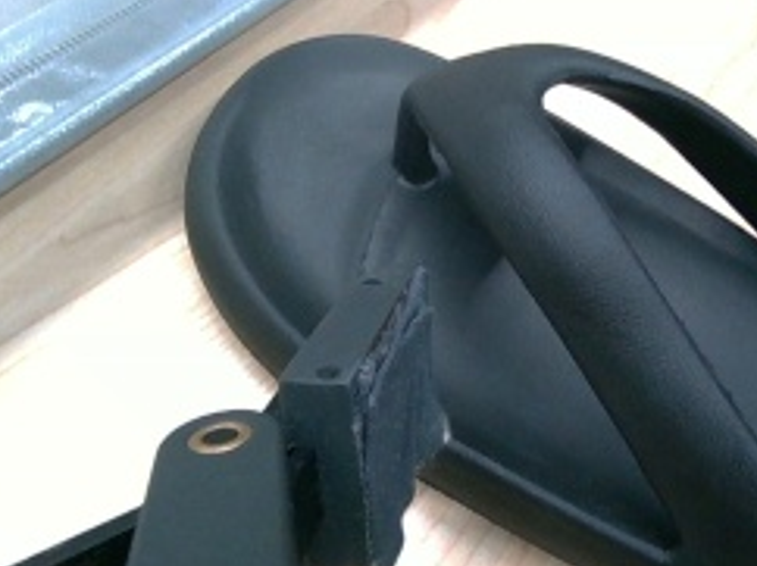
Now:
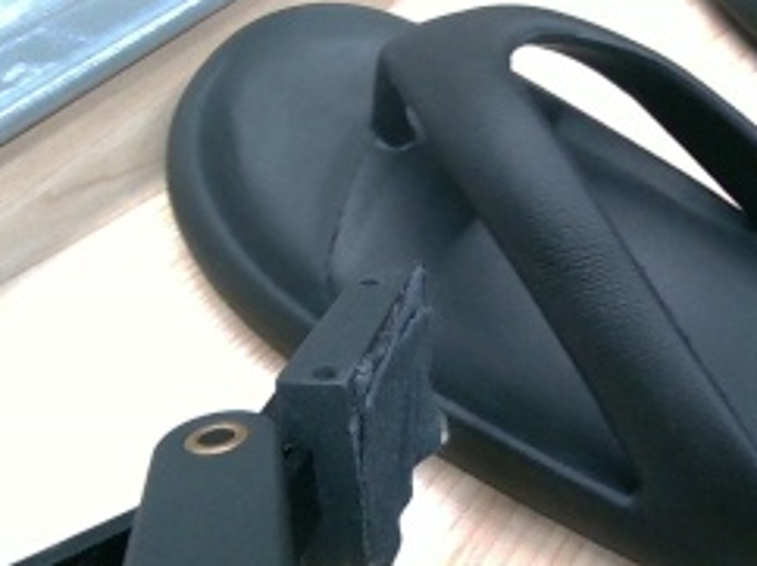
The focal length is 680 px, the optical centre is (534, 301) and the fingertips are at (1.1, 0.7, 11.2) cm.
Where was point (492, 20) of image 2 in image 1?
[523, 60]
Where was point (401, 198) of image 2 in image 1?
[426, 239]
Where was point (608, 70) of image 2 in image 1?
[639, 109]
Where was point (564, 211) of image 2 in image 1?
[587, 238]
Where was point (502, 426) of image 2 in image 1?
[521, 472]
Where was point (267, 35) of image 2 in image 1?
[284, 70]
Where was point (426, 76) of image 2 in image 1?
[453, 116]
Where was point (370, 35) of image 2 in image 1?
[389, 69]
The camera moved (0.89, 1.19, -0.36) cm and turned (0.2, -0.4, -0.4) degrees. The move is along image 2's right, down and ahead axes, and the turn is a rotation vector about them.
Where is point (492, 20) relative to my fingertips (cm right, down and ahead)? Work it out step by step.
Match in image 1: (523, 60)
Lens distortion: small
With the camera's turn undone = (523, 60) rotated by (-0.2, 0.4, 0.4) degrees = (529, 63)
Parallax in y = 63 - 20 = 43 px
Pixels from centre = 63 - 301 = -238 px
Depth = (focal length * move down - pixels from centre * move ahead) / parallax = (680 * 1.19 - (-238) * (-0.36)) / 43 = (809.2 - 85.68) / 43 = 723.52 / 43 = 16.8 cm
Right of the camera = (x - centre x) * depth / focal length = (492 - 534) * 16.8 / 680 = -1.0 cm
Down from the camera = (y - centre y) * depth / focal length = (20 - 301) * 16.8 / 680 = -6.9 cm
Offset = (right, down, depth) - fingertips = (-1.0, -6.9, 16.8) - (1.1, 0.7, 11.2) = (-2.1, -7.6, 5.6) cm
Between the fingers? no
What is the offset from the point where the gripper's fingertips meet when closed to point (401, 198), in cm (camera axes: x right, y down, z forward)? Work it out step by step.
Match in image 1: (426, 239)
Lens distortion: small
With the camera's turn undone = (426, 239) rotated by (-0.2, 0.4, 0.4) degrees = (431, 241)
Parallax in y = 241 - 198 = 43 px
Pixels from centre = 241 - 301 = -60 px
Depth = (focal length * move down - pixels from centre * move ahead) / parallax = (680 * 1.19 - (-60) * (-0.36)) / 43 = (809.2 - 21.6) / 43 = 787.6 / 43 = 18.3 cm
Right of the camera = (x - centre x) * depth / focal length = (401 - 534) * 18.3 / 680 = -3.6 cm
Down from the camera = (y - centre y) * depth / focal length = (198 - 301) * 18.3 / 680 = -2.8 cm
Offset = (right, down, depth) - fingertips = (-3.6, -2.8, 18.3) - (1.1, 0.7, 11.2) = (-4.7, -3.5, 7.1) cm
Between the fingers? no
